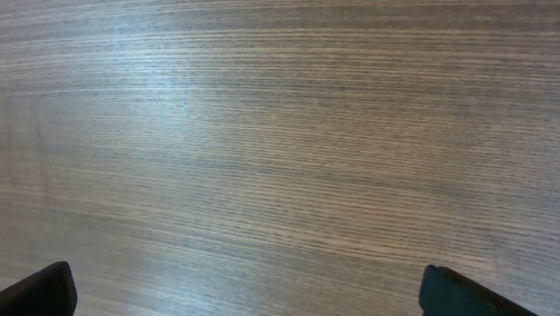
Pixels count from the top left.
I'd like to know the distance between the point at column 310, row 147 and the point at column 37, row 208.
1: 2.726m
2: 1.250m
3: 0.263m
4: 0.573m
3

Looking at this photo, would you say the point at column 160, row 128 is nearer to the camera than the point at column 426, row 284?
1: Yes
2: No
2

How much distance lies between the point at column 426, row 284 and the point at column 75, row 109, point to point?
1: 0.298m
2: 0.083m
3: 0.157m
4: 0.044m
1

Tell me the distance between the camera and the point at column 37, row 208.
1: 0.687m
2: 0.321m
2

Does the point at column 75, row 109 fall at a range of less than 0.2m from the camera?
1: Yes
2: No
2

